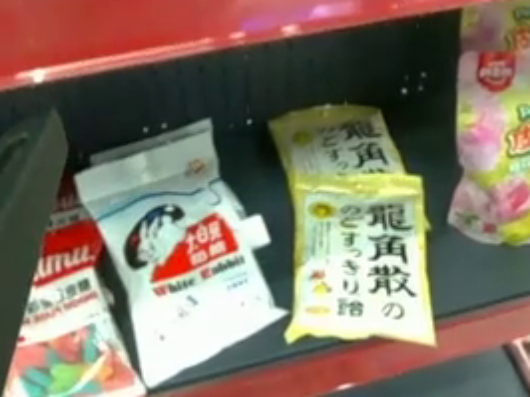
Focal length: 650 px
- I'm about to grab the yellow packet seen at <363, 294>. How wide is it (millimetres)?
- roughly 123 millimetres
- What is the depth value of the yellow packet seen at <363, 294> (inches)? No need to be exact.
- roughly 23 inches
